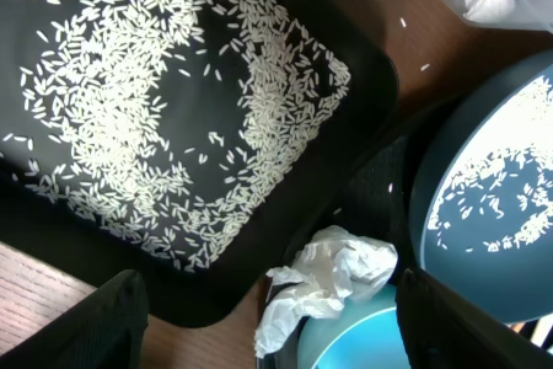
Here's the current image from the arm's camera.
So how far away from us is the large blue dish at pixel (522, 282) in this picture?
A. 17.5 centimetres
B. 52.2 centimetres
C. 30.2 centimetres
C
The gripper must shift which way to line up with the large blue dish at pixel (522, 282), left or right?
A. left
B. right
B
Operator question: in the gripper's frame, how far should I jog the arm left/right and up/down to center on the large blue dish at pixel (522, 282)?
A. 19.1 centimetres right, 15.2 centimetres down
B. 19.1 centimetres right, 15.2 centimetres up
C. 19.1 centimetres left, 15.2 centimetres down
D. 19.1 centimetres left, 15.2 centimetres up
A
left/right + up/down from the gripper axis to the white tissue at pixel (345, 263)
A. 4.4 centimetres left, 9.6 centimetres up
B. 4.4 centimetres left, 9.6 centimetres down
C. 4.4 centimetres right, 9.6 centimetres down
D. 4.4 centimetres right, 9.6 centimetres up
C
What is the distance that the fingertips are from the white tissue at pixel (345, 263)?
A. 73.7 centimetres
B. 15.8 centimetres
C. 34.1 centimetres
B
